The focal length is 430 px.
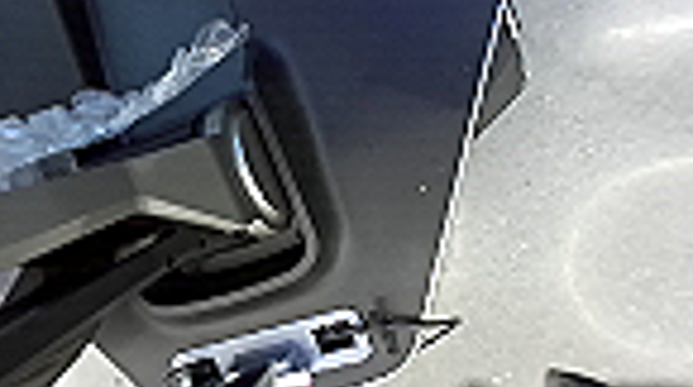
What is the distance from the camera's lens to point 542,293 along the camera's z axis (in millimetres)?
708

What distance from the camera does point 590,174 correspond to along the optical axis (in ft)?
2.148

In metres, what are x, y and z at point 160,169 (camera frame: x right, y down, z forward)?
(-0.122, -0.016, 0.283)

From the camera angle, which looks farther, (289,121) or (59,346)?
(289,121)

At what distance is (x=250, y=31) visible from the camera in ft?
1.332

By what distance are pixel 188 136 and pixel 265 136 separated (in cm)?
6.3

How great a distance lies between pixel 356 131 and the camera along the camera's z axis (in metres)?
0.391

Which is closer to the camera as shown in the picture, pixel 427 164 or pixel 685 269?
pixel 427 164

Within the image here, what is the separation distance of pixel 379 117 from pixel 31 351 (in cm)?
29.1

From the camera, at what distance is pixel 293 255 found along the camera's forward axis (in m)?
0.410

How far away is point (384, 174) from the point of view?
1.275ft

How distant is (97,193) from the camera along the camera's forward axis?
0.803 feet

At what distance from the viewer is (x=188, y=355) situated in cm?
47.6

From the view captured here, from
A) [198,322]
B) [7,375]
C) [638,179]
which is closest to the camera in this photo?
[7,375]

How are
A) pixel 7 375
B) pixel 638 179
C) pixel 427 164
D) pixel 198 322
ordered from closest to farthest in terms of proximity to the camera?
pixel 7 375, pixel 427 164, pixel 198 322, pixel 638 179

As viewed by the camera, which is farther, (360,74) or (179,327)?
(179,327)

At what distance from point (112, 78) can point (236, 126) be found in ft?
0.790

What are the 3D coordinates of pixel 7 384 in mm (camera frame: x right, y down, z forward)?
(-162, 91, 209)

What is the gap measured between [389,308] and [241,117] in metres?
0.218

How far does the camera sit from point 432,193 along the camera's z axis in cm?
38.1

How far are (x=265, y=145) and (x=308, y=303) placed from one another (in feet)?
0.518

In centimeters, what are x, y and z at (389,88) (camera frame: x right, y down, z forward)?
(3.8, -9.4, 38.1)

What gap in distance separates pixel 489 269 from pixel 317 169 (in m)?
0.446
